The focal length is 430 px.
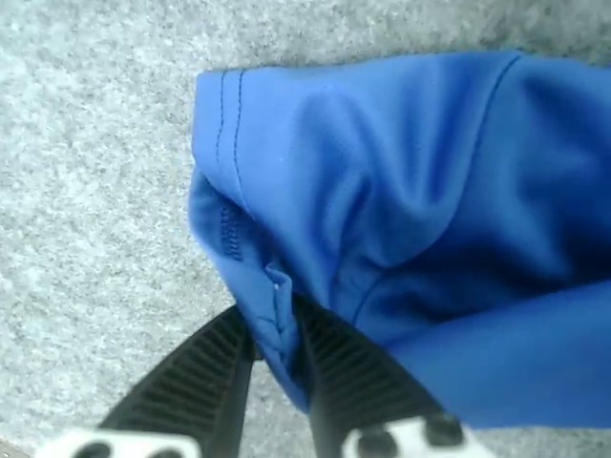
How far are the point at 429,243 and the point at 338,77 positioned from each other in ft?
0.201

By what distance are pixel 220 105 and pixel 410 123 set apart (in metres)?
0.059

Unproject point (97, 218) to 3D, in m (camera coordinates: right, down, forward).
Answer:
(-0.076, -0.004, 0.159)

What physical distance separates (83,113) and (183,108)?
3.5cm

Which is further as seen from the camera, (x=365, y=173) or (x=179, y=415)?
(x=365, y=173)

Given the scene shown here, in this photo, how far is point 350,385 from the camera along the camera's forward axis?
93 mm

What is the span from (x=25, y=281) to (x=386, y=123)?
0.484 feet

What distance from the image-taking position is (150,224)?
159mm

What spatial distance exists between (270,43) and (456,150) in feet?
0.223

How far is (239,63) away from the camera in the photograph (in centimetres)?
14.1

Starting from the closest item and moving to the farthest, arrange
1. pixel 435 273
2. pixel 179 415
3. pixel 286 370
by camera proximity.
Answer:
pixel 179 415, pixel 286 370, pixel 435 273

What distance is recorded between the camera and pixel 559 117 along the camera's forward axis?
0.425 feet

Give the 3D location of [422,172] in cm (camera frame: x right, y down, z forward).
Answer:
(3.8, -1.8, 13.7)

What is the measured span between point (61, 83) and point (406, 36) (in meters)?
0.114

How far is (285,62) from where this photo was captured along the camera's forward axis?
139 mm

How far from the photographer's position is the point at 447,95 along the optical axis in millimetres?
130

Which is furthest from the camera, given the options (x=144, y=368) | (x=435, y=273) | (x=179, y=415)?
(x=144, y=368)

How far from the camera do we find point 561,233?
0.141m

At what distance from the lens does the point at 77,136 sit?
0.492 feet

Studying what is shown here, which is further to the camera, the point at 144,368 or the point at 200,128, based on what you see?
the point at 144,368

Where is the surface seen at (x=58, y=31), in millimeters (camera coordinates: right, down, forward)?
(-80, -64, 140)

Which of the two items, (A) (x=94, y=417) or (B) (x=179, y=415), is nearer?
(B) (x=179, y=415)

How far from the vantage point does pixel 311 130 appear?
13.1cm
